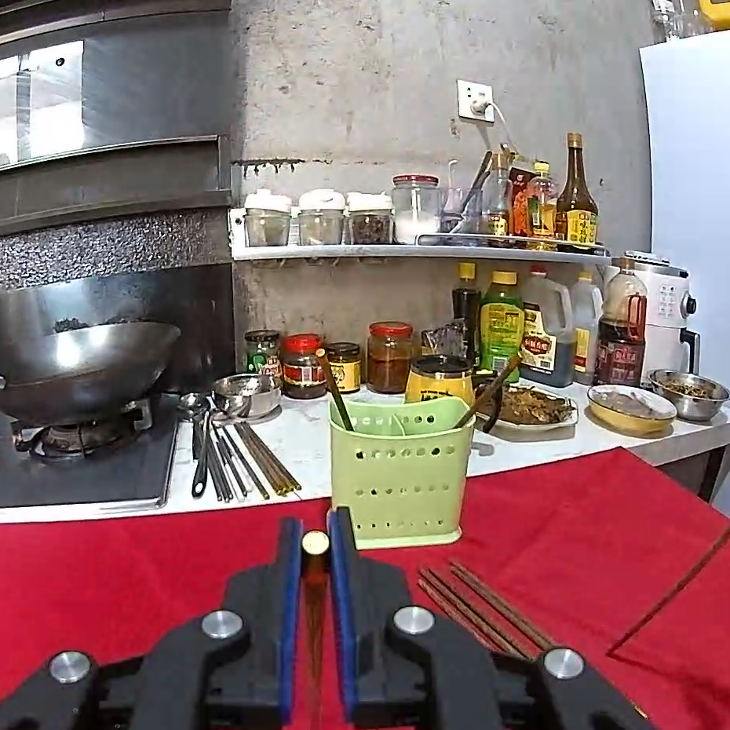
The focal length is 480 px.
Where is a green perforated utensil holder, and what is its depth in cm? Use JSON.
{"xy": [399, 474], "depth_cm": 45.1}
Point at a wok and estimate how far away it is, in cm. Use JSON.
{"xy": [129, 361], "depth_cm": 60.5}
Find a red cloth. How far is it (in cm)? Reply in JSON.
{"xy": [583, 542], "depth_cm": 45.4}
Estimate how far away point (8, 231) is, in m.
0.728
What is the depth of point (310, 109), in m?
0.792
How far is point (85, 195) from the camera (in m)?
0.745
